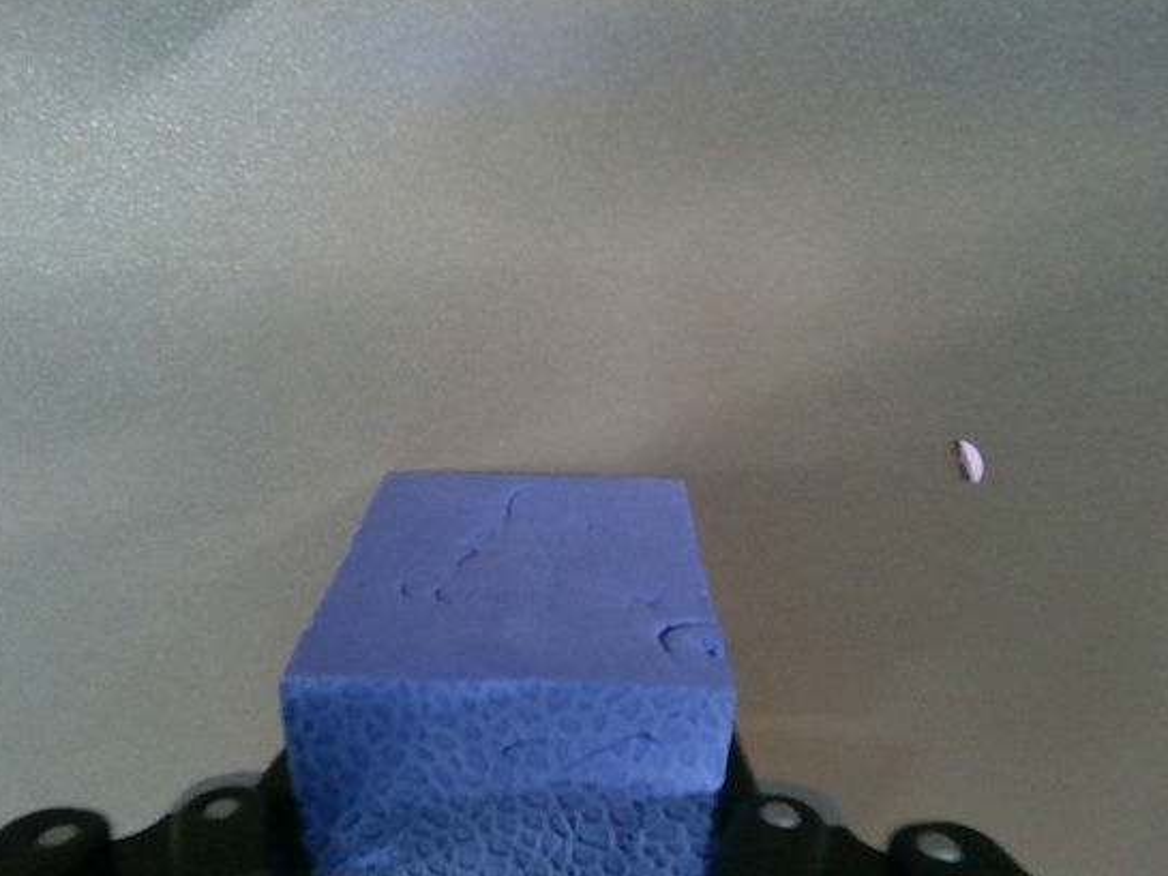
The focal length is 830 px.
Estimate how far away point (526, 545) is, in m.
0.138
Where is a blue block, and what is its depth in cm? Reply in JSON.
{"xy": [508, 684], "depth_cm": 10.7}
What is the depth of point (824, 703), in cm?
18.5
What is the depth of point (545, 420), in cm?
15.9
